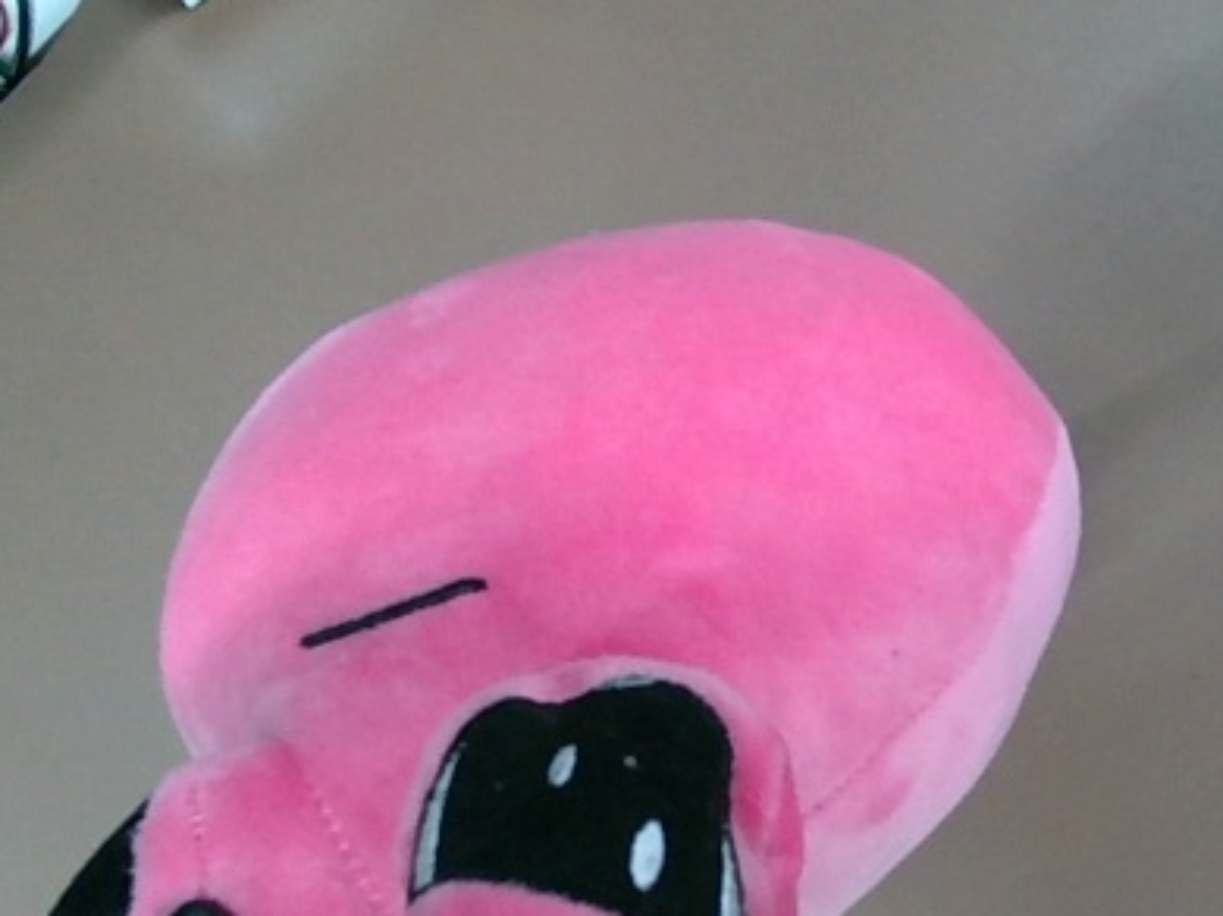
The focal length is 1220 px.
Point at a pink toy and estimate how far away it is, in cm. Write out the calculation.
Position in the image: (616, 594)
Opposite edges: (178, 558), (919, 840)
Size in the image = √((919 − 178)² + (840 − 558)²) = 793 px
Real size ≈ 16.6 cm
Depth = focal length × real size ÷ size in the image = 1220 × 16.6 ÷ 793 = 25.5 cm
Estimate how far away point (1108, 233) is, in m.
0.534
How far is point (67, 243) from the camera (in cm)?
66.1
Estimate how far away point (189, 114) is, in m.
0.624
